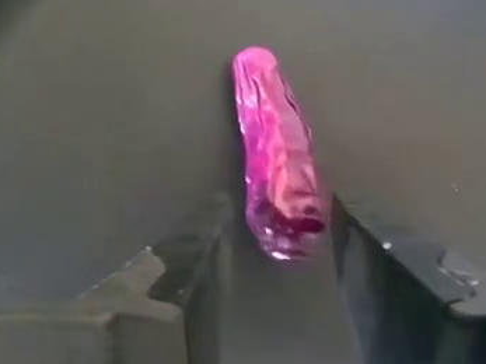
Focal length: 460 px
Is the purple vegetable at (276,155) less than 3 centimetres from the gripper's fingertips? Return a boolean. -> True
